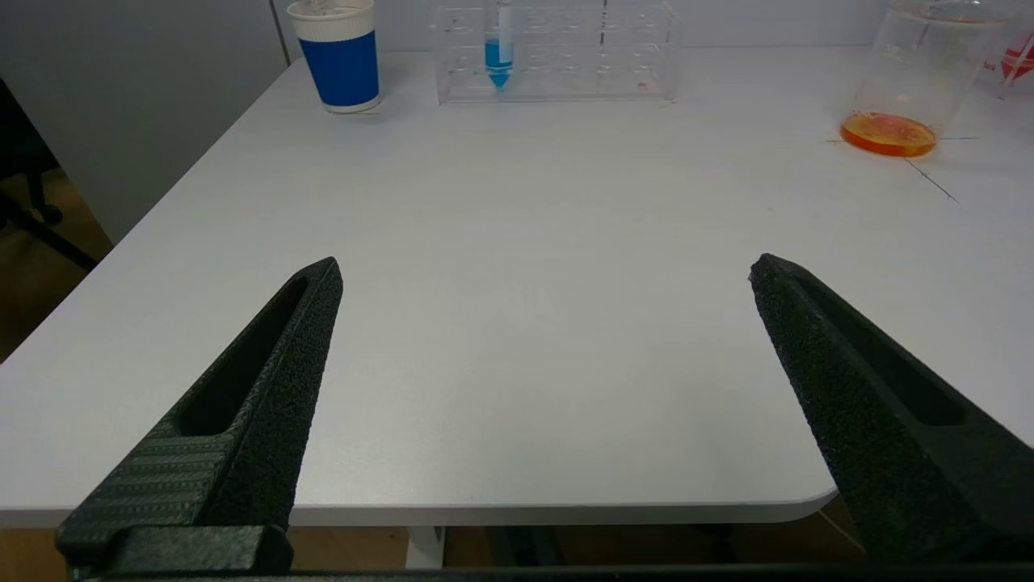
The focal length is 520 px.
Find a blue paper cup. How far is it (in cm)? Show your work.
Location: (342, 53)
Opposite edges: (305, 58), (376, 53)
Size in pixels = sqrt((376 - 305)^2 + (58 - 53)^2) = 71 px
Actual size ≈ 6.6 cm
Depth = focal length * actual size / size in pixels = 520 * 6.6 / 71 = 48.3 cm
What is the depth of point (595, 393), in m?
0.261
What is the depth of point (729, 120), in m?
0.487
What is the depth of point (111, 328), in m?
0.303
